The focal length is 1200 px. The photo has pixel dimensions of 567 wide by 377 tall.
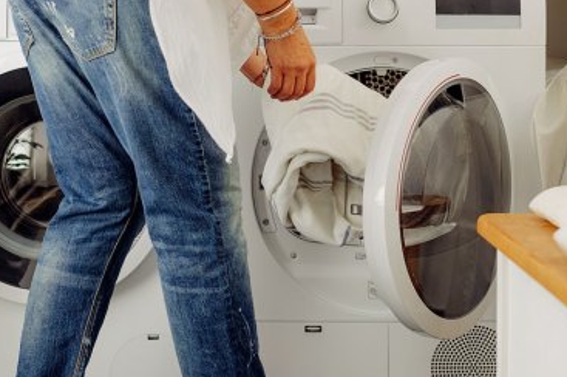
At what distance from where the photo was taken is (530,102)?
2.09 meters

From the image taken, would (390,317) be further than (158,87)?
Yes

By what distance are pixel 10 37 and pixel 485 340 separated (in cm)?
99

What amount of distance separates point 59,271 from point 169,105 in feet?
1.11

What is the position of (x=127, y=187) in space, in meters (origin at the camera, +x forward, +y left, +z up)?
(1.71, 0.22, 0.00)

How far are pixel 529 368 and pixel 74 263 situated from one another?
2.48 ft

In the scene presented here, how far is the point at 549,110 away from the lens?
82.2 inches

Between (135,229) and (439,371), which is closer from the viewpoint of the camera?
(135,229)

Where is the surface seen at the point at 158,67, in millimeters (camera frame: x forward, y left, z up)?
(1506, 158, 153)

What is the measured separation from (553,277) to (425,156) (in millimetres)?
885

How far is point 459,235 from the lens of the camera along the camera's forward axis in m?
1.96

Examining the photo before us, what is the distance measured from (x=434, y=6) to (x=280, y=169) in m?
0.44

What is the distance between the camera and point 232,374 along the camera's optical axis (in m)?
1.61

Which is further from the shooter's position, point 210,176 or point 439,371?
point 439,371

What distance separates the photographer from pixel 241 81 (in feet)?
6.78

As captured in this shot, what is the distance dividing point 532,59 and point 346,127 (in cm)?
42

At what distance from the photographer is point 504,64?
2093 millimetres

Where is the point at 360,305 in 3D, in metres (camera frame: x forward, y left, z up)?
(2.11, -0.14, -0.20)

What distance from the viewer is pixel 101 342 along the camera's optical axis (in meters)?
2.12

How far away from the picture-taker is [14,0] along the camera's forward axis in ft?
5.36

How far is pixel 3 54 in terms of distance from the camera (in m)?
2.07
